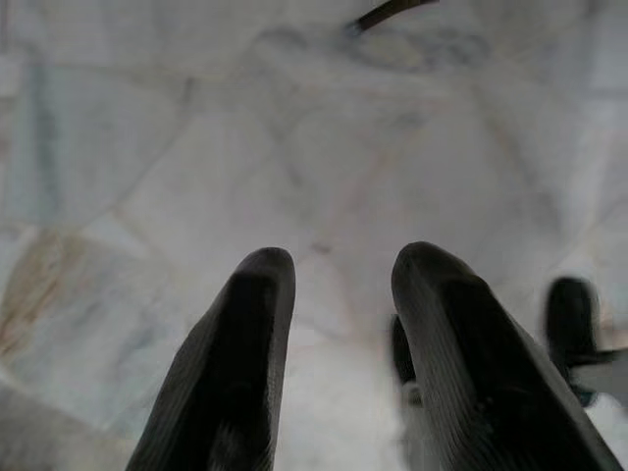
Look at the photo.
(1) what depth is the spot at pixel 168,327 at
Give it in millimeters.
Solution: approx. 713 millimeters
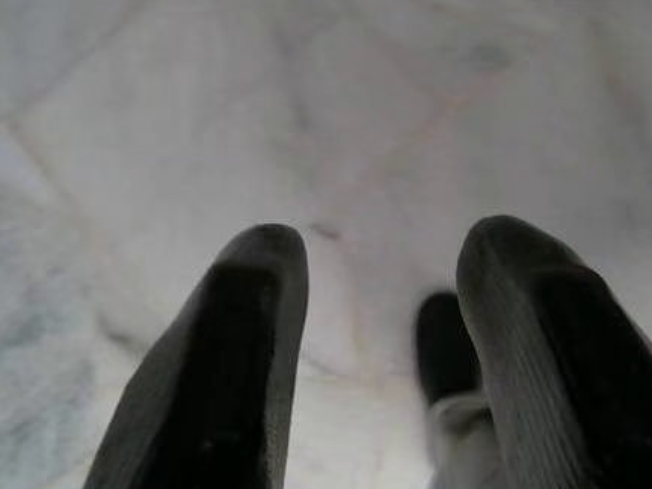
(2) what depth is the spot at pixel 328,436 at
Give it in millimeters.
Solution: approx. 674 millimeters
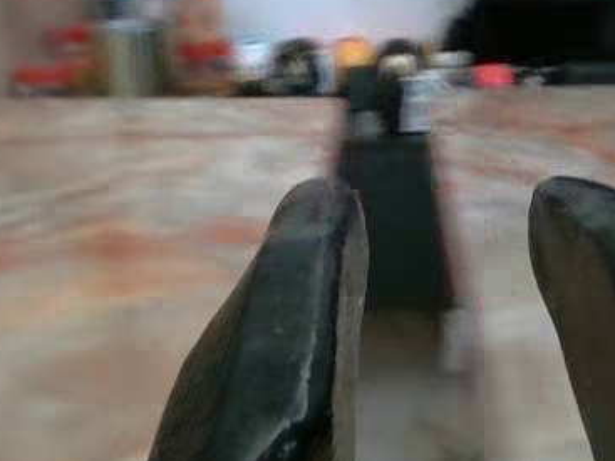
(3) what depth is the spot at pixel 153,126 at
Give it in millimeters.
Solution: approx. 821 millimeters
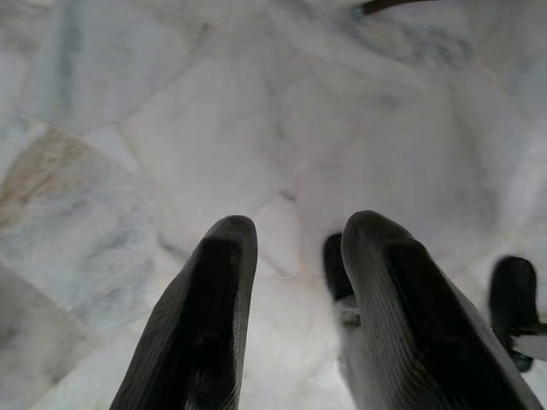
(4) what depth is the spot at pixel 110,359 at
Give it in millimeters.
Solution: approx. 709 millimeters
